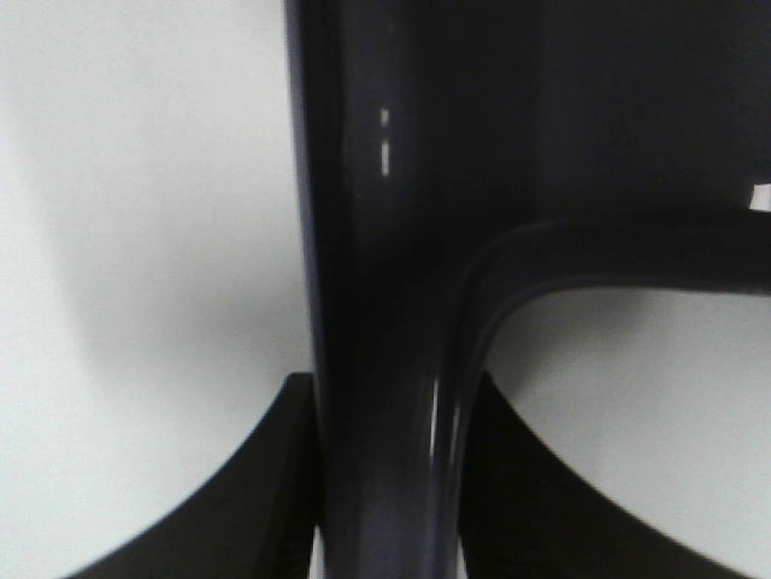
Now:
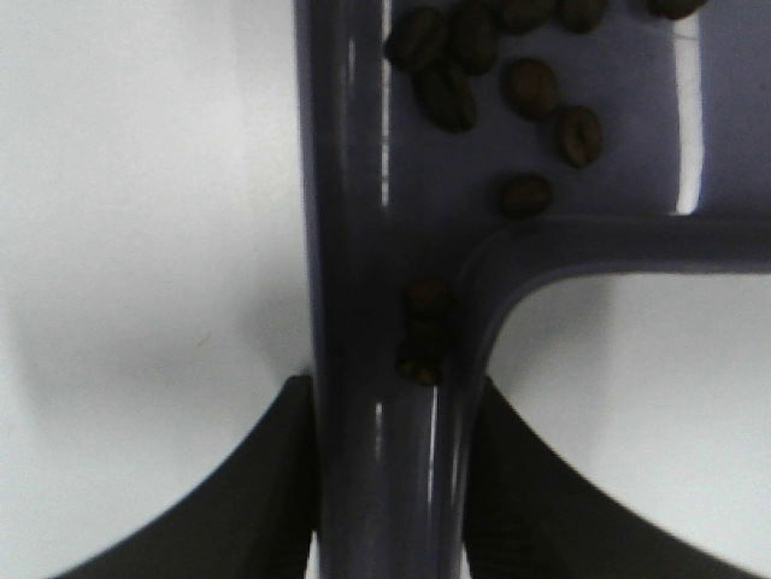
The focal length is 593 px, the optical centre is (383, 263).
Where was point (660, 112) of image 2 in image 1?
out of view
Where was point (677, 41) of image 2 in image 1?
out of view
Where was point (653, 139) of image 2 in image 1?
out of view
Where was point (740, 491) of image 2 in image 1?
out of view
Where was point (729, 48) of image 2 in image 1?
out of view
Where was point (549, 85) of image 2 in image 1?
out of view
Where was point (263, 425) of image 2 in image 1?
on the gripper
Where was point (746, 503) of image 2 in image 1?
out of view
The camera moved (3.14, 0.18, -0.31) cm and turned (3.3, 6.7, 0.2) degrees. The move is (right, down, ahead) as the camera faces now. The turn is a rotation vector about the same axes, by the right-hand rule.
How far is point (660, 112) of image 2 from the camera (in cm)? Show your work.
Match in image 1: out of view, so can't triangulate
Depth: about 10.4 cm
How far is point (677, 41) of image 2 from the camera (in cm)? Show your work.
Match in image 1: out of view, so can't triangulate
Depth: about 10.1 cm
